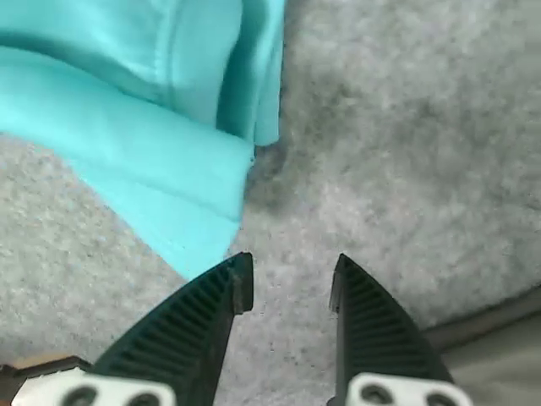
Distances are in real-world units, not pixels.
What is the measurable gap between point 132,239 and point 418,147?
5.62 inches

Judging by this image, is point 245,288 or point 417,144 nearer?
point 245,288

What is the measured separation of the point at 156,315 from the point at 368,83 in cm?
10.8

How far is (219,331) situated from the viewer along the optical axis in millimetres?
103

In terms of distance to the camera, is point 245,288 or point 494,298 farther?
point 494,298

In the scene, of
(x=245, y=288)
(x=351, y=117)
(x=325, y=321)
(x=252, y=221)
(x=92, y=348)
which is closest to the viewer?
(x=245, y=288)

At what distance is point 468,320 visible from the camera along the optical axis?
198 mm

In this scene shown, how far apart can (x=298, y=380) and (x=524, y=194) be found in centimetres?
16.8

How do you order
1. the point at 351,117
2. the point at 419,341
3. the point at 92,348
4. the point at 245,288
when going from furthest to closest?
the point at 92,348, the point at 351,117, the point at 245,288, the point at 419,341

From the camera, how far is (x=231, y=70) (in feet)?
0.447

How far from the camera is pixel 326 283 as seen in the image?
198 millimetres

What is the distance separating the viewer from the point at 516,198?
0.162 m

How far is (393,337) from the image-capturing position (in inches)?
3.60

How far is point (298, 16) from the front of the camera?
133 millimetres

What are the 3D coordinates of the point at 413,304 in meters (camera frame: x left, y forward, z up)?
(-0.071, 0.200, -0.053)

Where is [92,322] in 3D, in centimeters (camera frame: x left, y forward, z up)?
(11.2, 23.0, -7.2)

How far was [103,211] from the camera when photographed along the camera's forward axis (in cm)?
18.6

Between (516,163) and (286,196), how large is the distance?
95 mm

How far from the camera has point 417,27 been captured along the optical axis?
131 millimetres

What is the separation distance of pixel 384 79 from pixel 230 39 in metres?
0.058

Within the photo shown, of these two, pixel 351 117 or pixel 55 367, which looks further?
pixel 55 367

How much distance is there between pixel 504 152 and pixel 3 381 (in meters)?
0.342

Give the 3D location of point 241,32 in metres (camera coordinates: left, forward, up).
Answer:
(0.013, 0.130, 0.058)
